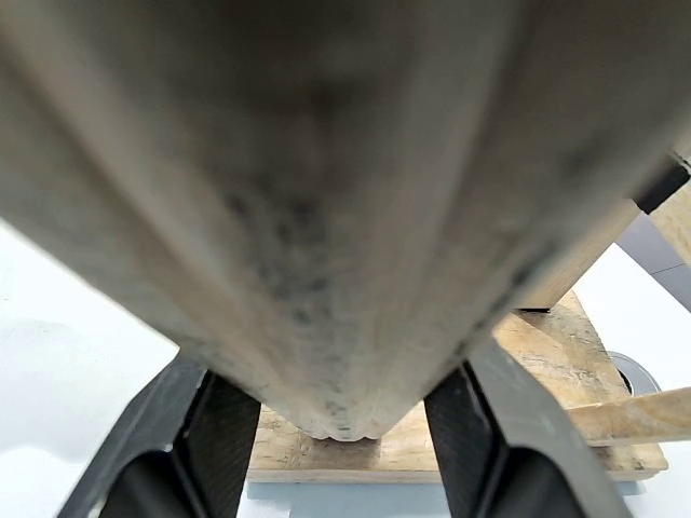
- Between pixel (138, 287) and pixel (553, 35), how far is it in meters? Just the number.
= 0.054
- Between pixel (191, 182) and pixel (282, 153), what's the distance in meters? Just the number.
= 0.011
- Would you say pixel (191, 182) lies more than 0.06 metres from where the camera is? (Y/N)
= N.
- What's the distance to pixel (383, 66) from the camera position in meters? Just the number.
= 0.033
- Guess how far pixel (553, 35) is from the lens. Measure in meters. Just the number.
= 0.031
